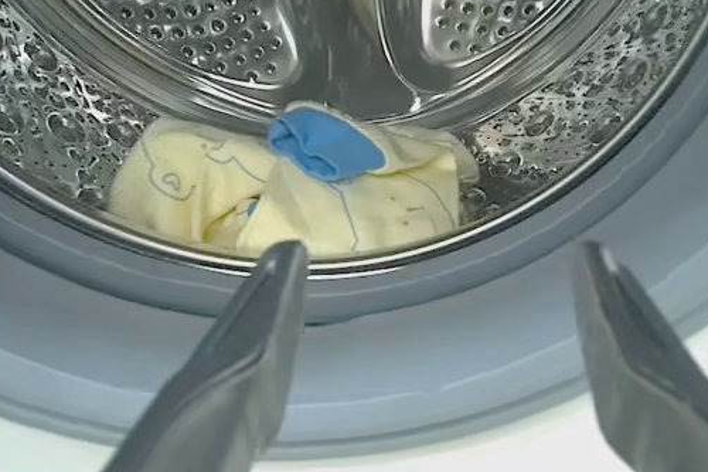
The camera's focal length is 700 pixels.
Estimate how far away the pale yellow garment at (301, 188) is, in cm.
35.7
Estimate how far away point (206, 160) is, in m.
0.352
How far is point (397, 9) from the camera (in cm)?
50.1
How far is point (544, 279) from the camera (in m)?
0.228
